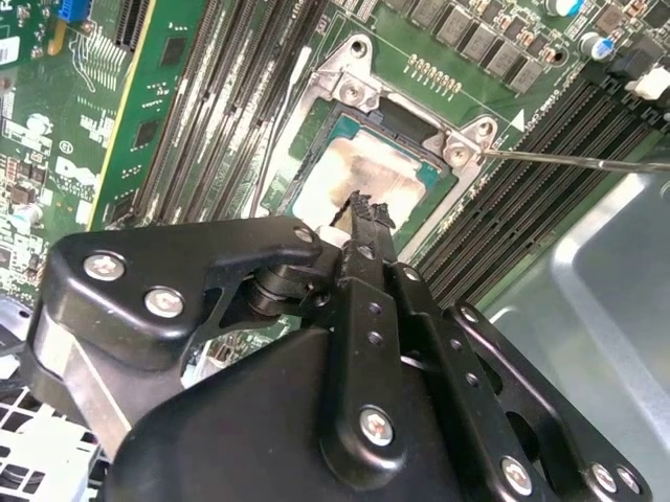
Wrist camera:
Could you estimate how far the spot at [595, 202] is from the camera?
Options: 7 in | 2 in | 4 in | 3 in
7 in
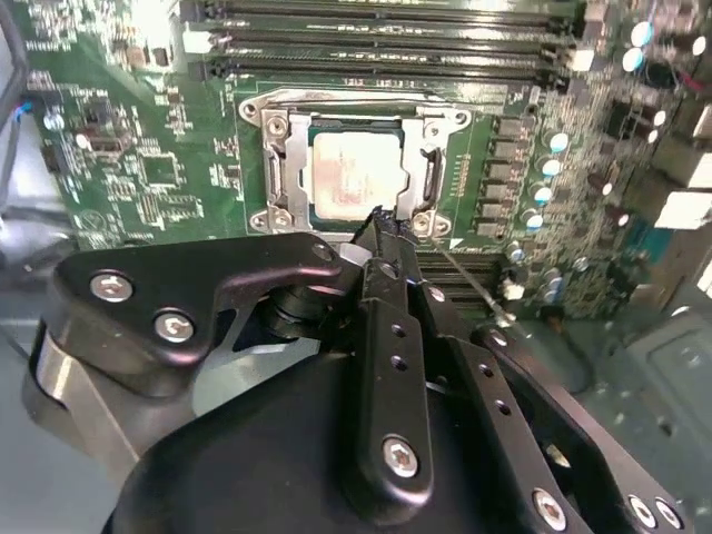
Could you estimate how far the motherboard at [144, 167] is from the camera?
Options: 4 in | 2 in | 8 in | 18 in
8 in
